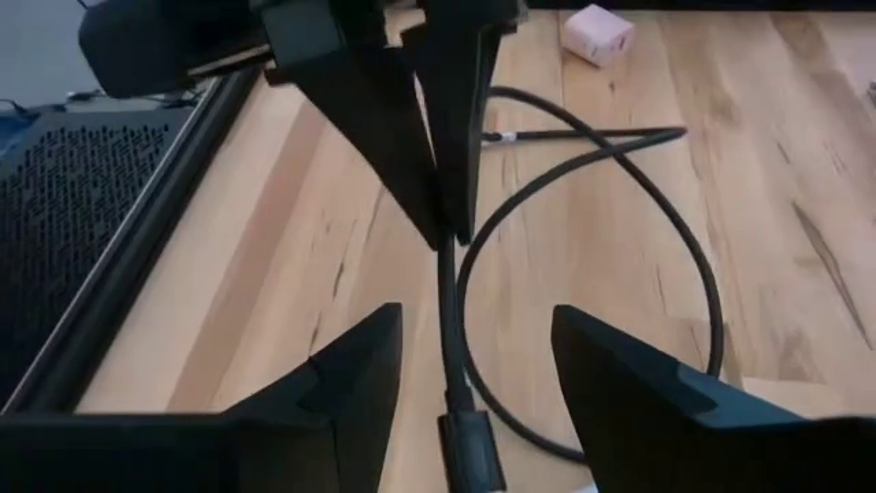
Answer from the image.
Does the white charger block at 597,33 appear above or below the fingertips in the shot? above
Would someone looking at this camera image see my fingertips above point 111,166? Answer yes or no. no
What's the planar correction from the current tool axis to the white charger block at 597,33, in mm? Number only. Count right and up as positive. (116, 99)
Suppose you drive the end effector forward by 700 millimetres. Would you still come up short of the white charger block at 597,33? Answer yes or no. no
